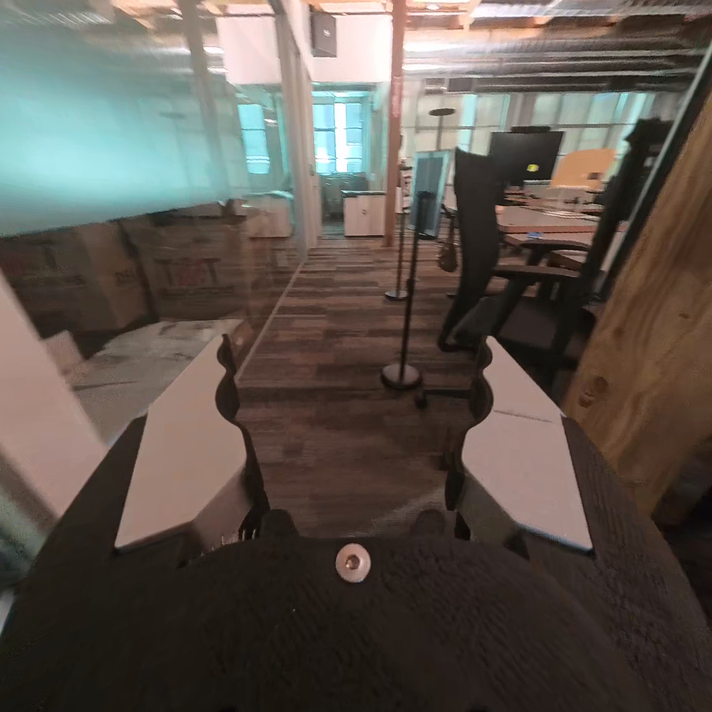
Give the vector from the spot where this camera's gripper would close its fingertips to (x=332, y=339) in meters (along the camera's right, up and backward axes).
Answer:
(-0.177, 0.109, -2.066)

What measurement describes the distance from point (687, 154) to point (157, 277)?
2559 millimetres

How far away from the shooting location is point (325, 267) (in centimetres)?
399.7

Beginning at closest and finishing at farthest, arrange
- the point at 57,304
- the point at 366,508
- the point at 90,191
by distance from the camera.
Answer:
the point at 90,191
the point at 366,508
the point at 57,304

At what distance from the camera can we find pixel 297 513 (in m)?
1.07

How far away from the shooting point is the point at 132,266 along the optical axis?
2.06 meters

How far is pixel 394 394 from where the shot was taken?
1.65 metres

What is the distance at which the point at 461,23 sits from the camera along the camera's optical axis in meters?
4.67

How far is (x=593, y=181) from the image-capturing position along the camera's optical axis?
1.89 meters

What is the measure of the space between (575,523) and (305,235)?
4387 mm

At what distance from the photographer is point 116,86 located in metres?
0.94

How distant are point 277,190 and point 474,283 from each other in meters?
2.69

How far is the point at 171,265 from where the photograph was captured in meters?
2.09

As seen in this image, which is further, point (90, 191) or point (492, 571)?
point (90, 191)

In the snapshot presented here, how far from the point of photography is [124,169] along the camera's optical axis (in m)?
0.96

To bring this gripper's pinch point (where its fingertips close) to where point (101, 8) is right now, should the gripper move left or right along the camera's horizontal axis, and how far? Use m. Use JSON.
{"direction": "left", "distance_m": 0.770}

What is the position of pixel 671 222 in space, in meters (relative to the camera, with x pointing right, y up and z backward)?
(0.500, 0.212, -0.474)

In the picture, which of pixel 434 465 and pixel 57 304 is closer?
pixel 434 465

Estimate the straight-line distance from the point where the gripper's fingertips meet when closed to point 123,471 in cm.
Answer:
10.7

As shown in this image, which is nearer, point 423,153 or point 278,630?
point 278,630

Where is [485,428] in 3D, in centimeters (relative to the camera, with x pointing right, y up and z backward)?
(3.5, -1.9, -8.0)

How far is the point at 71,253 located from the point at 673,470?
8.754 feet

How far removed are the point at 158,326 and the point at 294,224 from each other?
262.8cm

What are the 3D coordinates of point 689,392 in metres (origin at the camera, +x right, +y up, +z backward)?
(0.569, -0.063, -0.509)

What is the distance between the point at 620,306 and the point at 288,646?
2.451 ft

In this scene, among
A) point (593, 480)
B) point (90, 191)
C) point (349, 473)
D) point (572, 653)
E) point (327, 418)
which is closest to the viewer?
point (572, 653)

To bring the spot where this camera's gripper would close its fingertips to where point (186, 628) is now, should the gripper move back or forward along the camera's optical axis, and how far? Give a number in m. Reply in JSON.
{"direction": "back", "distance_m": 0.110}
